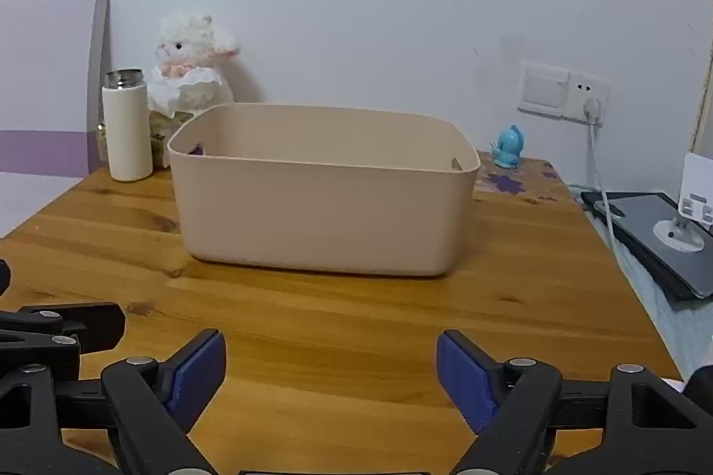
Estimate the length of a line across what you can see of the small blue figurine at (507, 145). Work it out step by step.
Physical span ~ 7.4 cm
Edges: (502, 168), (513, 125)
Span in pixels = sqrt((513 - 502)**2 + (168 - 125)**2) = 44 px
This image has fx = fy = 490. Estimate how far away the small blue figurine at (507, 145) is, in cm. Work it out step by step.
Depth = focal length * physical span / span in pixels = 490 * 7.4 / 44 = 82.4 cm
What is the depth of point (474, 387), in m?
0.111
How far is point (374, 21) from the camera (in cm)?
78.5
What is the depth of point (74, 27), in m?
0.785
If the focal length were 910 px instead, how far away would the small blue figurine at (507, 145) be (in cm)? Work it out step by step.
Depth = focal length * physical span / span in pixels = 910 * 7.4 / 44 = 153.0 cm
